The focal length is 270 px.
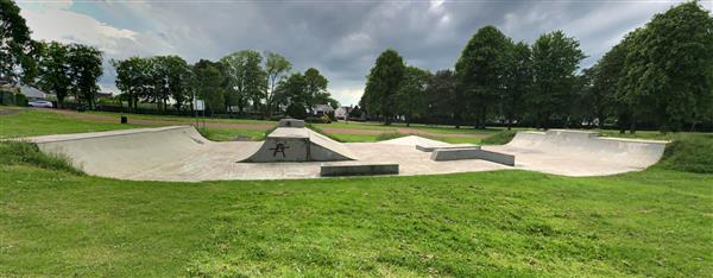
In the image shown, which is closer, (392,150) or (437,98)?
(392,150)

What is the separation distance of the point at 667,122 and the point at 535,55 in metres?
18.4

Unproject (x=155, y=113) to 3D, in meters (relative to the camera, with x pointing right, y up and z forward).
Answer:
(-40.56, 5.14, 54.22)

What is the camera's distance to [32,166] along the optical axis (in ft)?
18.4

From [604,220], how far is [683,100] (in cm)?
2715

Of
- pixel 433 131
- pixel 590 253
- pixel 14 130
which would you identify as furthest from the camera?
pixel 433 131

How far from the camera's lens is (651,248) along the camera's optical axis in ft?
11.8

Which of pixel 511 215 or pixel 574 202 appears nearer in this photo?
pixel 511 215

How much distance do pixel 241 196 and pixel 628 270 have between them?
5.82 metres

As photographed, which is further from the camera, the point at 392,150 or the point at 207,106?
the point at 207,106

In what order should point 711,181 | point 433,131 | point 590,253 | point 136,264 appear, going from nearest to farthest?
1. point 136,264
2. point 590,253
3. point 711,181
4. point 433,131

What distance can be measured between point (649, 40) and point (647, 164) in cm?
1986

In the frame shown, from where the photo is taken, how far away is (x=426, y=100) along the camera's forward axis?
48.2 meters

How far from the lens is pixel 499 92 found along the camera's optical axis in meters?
39.8

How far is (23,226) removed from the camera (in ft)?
10.8

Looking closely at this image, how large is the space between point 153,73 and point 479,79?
6011 cm

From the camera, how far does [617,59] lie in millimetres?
31891

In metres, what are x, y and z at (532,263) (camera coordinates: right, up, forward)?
(2.09, -1.47, 3.19)

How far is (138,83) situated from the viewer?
5259 cm

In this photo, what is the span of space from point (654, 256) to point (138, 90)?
69150mm

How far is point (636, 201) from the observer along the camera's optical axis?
5.73m

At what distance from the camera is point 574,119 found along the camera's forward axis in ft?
135

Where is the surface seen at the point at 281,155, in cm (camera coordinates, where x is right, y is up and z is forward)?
(-277, -59, 990)
